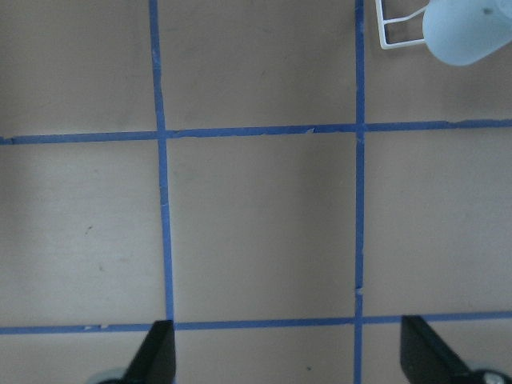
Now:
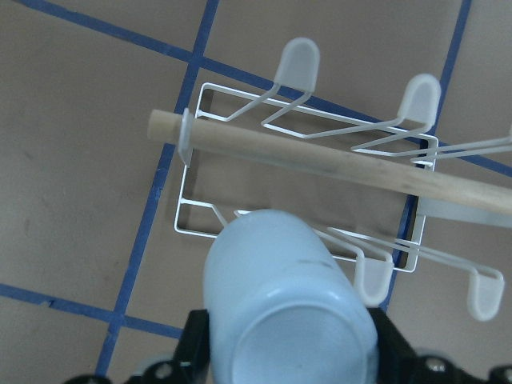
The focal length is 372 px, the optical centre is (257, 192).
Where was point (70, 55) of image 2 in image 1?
out of view
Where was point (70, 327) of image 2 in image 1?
[331, 142]
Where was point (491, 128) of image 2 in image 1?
out of view
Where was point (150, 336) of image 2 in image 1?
[386, 133]
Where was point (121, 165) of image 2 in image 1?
[329, 15]
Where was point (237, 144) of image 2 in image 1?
out of view
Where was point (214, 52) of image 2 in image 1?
out of view
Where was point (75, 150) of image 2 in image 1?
[294, 15]
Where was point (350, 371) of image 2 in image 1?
out of view
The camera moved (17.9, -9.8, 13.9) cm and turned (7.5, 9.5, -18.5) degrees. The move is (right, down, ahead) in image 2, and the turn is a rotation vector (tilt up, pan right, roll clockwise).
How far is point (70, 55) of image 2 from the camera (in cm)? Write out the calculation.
In image 1: out of view, so can't triangulate
Depth ≈ 31.5 cm
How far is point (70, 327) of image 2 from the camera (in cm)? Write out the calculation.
In image 1: (331, 142)
Lens distortion: small
Without the rotation = (331, 142) rotated by (-7.5, -9.5, 18.5) degrees = (273, 206)
Shift in x = 273 − 70 = 203 px
Pixels from centre = 273 − 257 = 16 px
Depth = (focal length × move right − pixels from centre × move ahead) / shift = (372 × 17.9 − 16 × 13.9) / 203 = (6658.8 − 222.4) / 203 = 6436.4 / 203 = 31.7 cm
